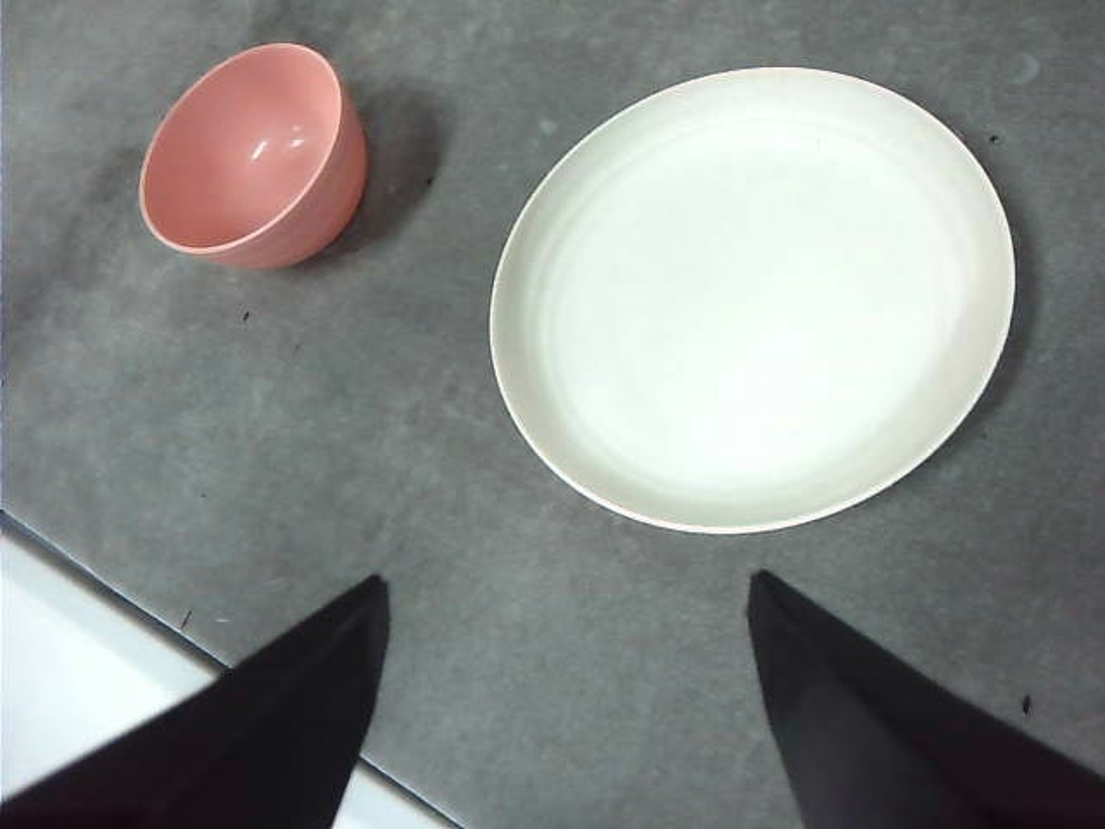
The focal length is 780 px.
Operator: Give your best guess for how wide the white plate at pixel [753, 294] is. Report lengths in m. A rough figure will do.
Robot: 0.20 m
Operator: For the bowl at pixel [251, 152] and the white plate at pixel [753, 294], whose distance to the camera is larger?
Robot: The bowl
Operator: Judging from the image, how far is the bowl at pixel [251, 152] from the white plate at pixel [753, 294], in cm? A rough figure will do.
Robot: 28 cm
